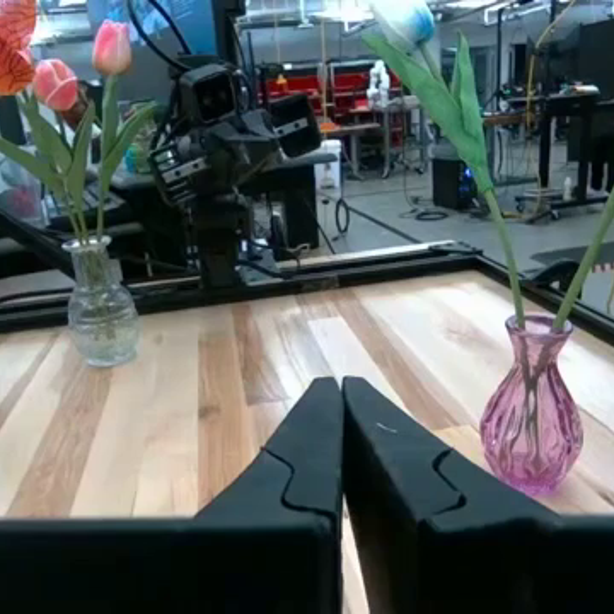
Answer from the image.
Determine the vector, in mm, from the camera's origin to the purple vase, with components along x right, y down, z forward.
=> 149, 73, 334
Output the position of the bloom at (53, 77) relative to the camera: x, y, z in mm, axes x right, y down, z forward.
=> -181, -180, 425
